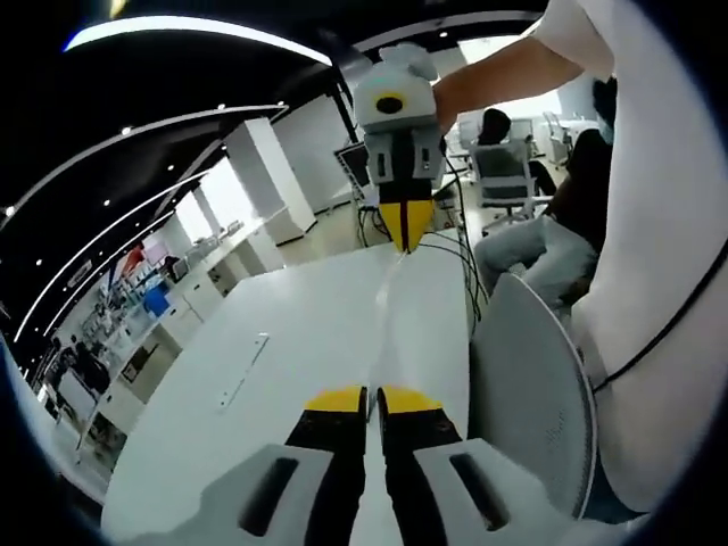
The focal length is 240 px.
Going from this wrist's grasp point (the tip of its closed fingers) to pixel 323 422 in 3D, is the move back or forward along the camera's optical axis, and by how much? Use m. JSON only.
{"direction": "back", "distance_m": 0.051}

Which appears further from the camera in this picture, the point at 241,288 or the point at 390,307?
the point at 241,288

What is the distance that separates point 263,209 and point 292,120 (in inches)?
82.20

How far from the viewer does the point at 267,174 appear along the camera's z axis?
3.941 metres

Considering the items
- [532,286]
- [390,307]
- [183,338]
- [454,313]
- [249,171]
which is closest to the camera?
[454,313]

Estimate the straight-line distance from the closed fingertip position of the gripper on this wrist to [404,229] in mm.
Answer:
131

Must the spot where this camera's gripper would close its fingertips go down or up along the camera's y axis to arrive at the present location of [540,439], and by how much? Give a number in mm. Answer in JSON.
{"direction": "down", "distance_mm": 131}

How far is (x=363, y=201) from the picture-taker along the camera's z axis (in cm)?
90.5

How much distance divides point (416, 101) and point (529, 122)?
13.677ft

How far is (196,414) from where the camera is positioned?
18.86 inches

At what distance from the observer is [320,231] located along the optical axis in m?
4.365

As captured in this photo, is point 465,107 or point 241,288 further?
point 241,288

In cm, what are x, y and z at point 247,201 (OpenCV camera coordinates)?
(-276.1, -159.3, 474.3)

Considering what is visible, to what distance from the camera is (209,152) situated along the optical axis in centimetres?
393.2

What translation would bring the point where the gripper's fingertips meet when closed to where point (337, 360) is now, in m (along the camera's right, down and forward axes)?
(-0.072, 0.146, 0.392)

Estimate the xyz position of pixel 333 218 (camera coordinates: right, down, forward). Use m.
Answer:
(-0.726, -1.072, 4.679)

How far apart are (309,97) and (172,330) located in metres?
4.761

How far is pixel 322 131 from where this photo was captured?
14.102ft

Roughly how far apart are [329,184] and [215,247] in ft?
8.953

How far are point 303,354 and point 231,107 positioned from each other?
3932 millimetres

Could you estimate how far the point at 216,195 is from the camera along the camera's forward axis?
484.0 cm

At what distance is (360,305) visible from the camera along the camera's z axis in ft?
2.168

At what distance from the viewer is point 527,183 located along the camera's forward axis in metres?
1.450

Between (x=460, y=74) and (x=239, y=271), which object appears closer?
(x=460, y=74)

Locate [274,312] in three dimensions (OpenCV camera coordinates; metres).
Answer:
(-0.342, 0.141, 0.807)

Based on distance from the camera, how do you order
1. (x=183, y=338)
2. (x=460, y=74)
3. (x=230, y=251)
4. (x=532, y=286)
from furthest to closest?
(x=230, y=251), (x=183, y=338), (x=532, y=286), (x=460, y=74)

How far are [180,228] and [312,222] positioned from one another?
371.4 cm
